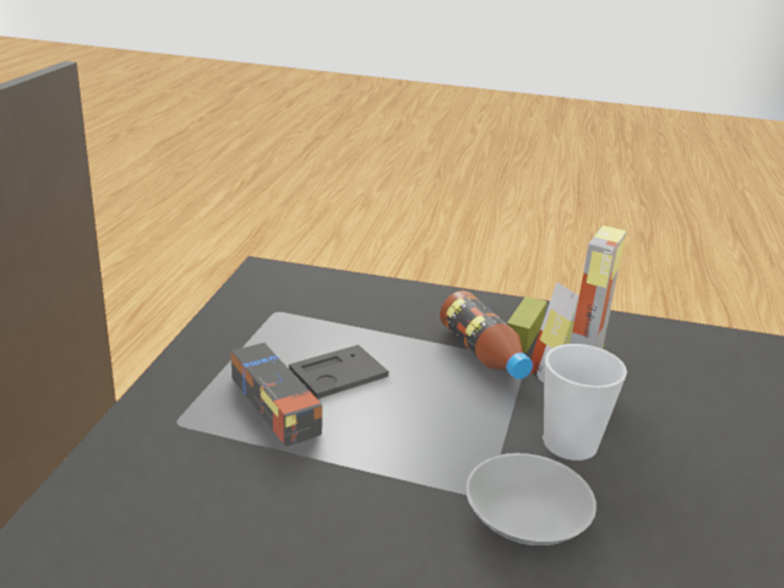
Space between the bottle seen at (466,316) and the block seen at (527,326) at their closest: 0.7 centimeters
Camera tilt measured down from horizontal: 28°
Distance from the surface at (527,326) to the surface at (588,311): 14.7 centimeters
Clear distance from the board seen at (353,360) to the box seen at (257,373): 2.6 centimeters
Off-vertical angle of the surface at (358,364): 90°
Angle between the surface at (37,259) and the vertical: 0°
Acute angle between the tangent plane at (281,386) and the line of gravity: 90°
